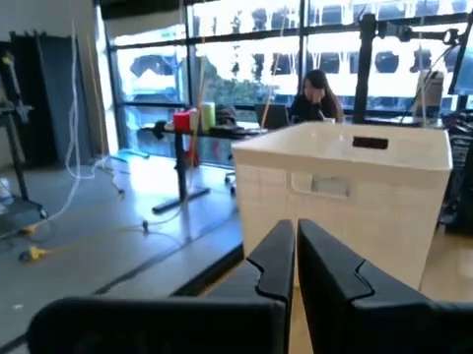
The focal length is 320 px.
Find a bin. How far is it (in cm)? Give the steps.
Position in the image: (351, 187)
Edge pixels: (236, 172), (439, 211)
Apparent size = sqrt((439 - 236)^2 + (211 - 172)^2) = 207 px
True size: about 27.7 cm
Depth = focal length * true size / apparent size = 320 * 27.7 / 207 = 42.8 cm
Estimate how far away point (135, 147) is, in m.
4.597
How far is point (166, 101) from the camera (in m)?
4.178
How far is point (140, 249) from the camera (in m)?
2.306
